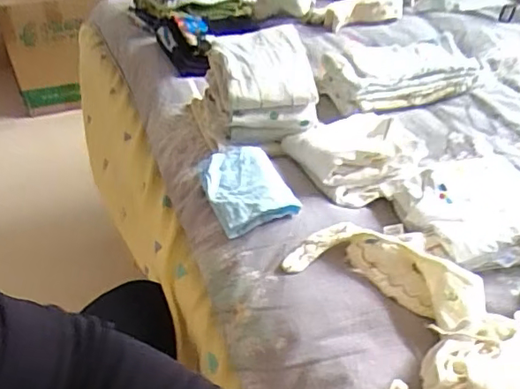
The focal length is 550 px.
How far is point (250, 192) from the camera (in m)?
0.636
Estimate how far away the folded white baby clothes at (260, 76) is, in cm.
71.2
